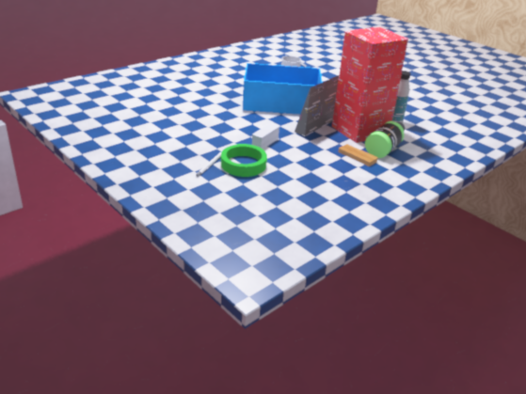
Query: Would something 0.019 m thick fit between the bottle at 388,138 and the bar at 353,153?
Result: nope
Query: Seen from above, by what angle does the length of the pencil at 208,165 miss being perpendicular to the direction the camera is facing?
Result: 66 degrees
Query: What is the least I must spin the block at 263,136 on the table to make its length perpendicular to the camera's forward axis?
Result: 57 degrees
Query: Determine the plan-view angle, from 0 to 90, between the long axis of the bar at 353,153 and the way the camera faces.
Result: 48 degrees
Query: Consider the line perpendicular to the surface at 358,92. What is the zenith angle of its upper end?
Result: 90 degrees
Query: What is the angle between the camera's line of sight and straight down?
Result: 56 degrees
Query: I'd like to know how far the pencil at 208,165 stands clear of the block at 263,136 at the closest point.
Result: 0.062 m
